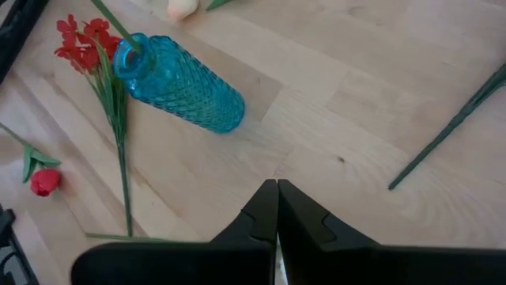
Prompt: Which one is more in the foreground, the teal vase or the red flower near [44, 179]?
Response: teal vase

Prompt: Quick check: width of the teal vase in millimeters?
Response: 48

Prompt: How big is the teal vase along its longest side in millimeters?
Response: 133

